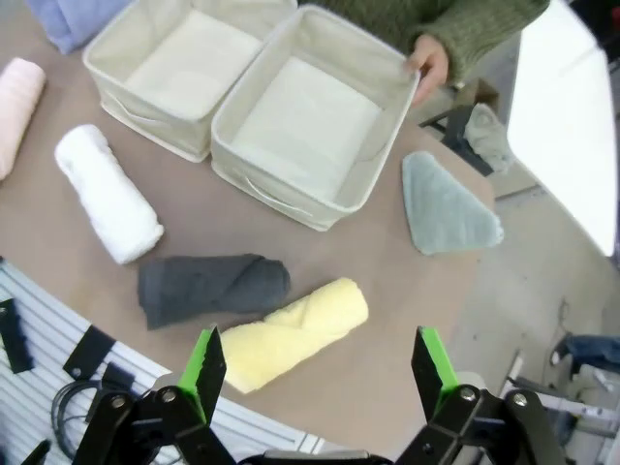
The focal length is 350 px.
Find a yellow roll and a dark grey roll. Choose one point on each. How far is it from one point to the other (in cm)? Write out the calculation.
Yellow roll: at (291, 335), depth: about 45.8 cm
Dark grey roll: at (213, 288), depth: about 44.4 cm
Gap across the image: about 11.9 cm
Depth gap = 45.8 - 44.4 = 1.4 cm
Distance = sqrt(gap across the image^2 + depth gap^2) = sqrt(11.9^2 + 1.4^2) = 12.0 cm
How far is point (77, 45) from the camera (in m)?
0.475
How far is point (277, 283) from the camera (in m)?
0.480
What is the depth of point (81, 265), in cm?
46.1
